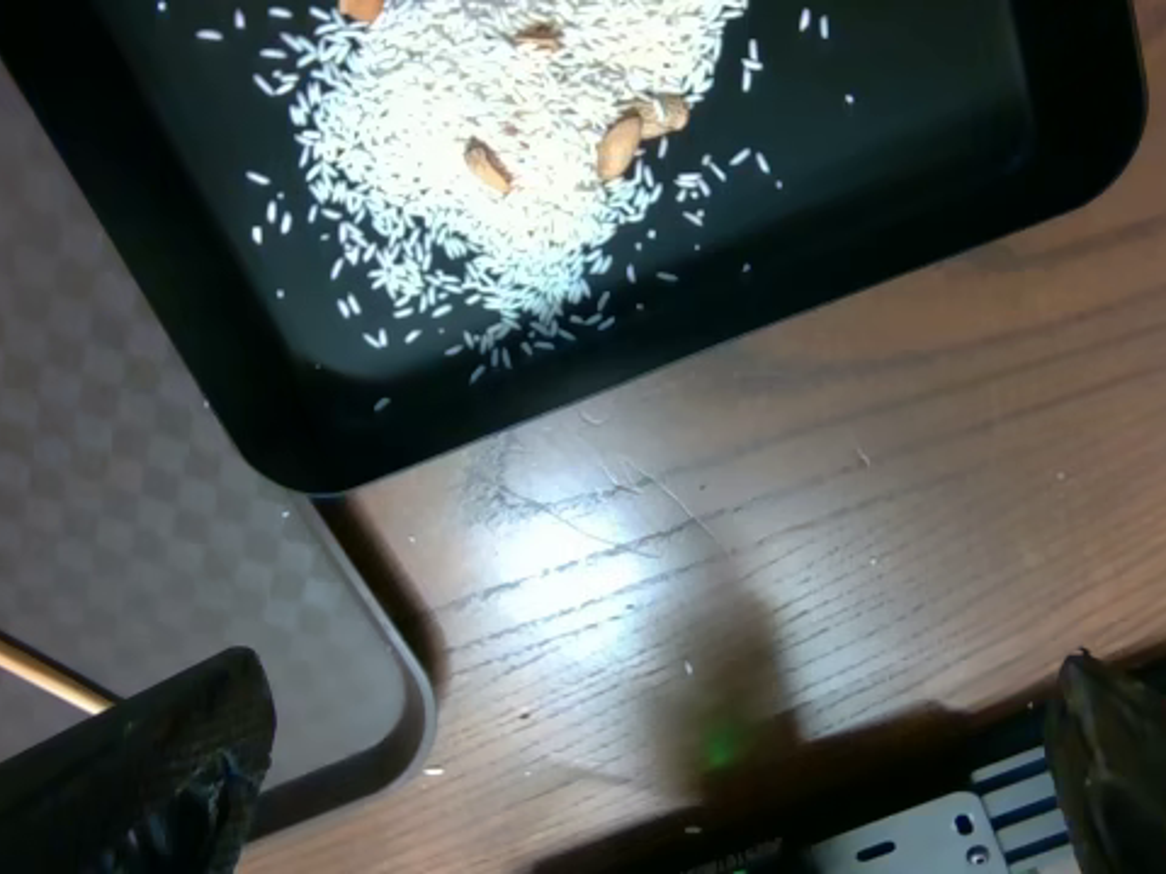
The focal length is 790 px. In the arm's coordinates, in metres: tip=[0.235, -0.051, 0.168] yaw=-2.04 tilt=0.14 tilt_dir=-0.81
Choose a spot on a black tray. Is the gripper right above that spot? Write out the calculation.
Black tray: pixel (982, 137)
Where the gripper would land: (625, 380)
Offset right in the image ≈ 0.113 m
Offset up in the image ≈ 0.080 m
Image right, in the arm's axes = (cos(yaw), sin(yaw)) = (cos(-2.04), sin(-2.04)) = (-0.452, -0.892)
Image up, in the arm's axes = (-sin(yaw), cos(yaw)) = (0.892, -0.452)
Move = offset right × image right + offset up × image up = 0.113 × (-0.452, -0.892) + 0.080 × (0.892, -0.452) = (0.020, -0.137) m
Target = tip + move = (0.235, -0.051) + (0.020, -0.137) = (0.255, -0.188) m
Length of the move = √(0.020² + (-0.137)²) = 0.138 m
Lined up (within 0.02 m)? 0.138 ≥ 0.02, so no
